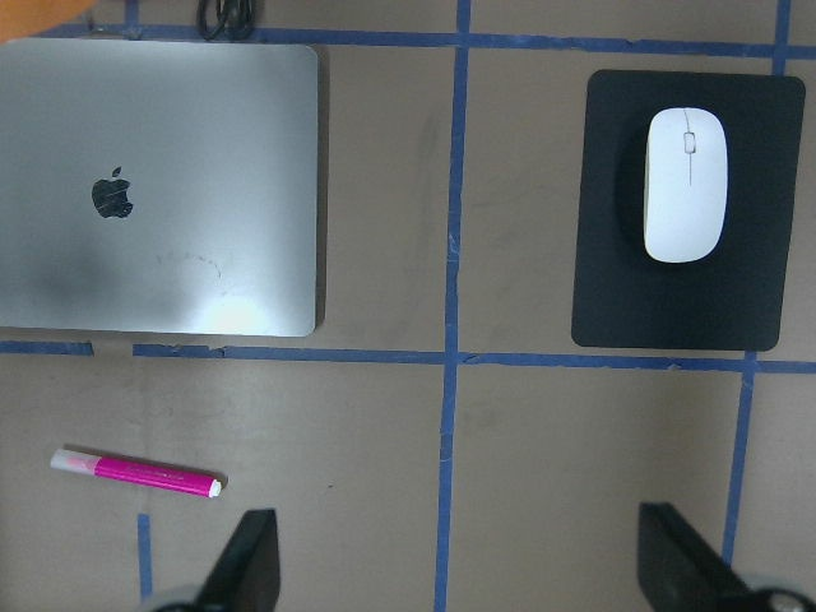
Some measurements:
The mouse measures 5.9 centimetres across.
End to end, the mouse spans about 11.0 centimetres.
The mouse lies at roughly 42.0 centimetres from the camera.
